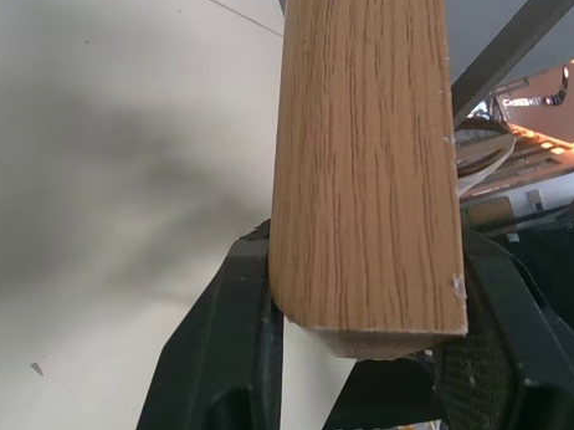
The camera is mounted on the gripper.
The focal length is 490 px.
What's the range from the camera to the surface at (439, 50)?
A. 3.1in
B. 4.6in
A. 3.1in

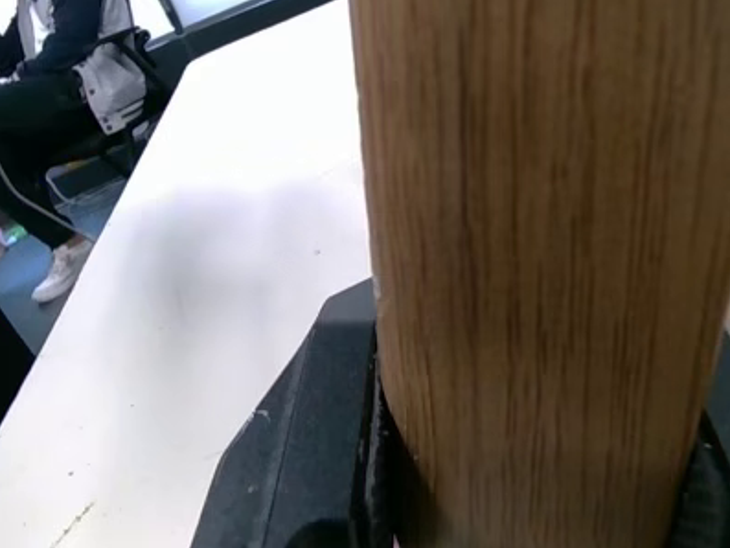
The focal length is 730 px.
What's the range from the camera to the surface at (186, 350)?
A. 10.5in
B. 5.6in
A. 10.5in

